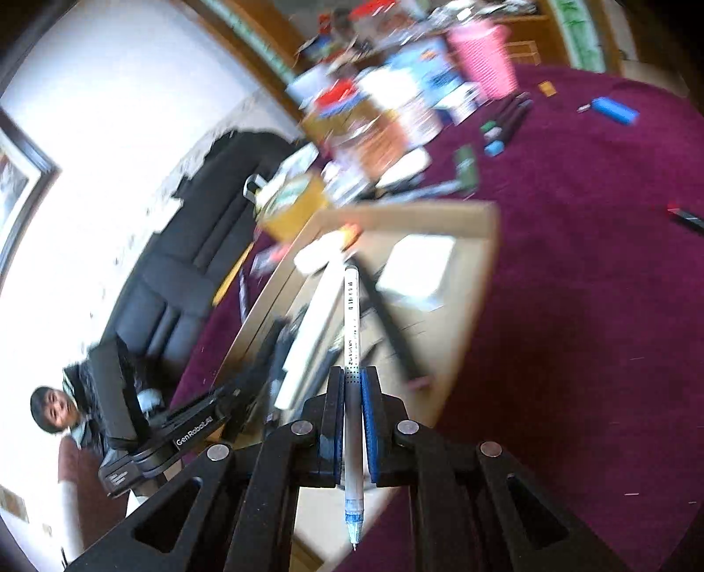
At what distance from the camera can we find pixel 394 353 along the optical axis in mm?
187

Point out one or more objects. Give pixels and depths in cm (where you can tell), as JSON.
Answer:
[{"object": "box", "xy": [418, 215], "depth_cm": 21.5}, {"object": "white gel pen", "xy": [352, 309]}, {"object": "person", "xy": [53, 409]}]

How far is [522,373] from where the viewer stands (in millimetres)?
142

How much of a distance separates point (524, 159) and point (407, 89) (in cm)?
17.5

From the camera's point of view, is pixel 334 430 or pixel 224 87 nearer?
pixel 334 430

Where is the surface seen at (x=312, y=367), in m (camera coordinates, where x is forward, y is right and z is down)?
(0.232, -0.031, 0.056)

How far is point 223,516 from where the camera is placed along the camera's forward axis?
4.5 centimetres

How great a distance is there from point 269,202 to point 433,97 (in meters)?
0.31

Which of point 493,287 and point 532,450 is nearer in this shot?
point 532,450

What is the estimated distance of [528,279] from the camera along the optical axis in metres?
0.17

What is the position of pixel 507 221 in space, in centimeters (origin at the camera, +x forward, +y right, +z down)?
(19.9, 14.0, -7.1)

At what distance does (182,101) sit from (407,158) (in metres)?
1.60

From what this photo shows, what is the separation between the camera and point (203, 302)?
1.05m

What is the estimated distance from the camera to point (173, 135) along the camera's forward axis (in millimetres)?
1051

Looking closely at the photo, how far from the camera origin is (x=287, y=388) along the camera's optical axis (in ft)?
0.73

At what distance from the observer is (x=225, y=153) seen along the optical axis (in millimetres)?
1125

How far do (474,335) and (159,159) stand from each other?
5.278 feet

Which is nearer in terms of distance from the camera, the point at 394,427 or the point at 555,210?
the point at 394,427
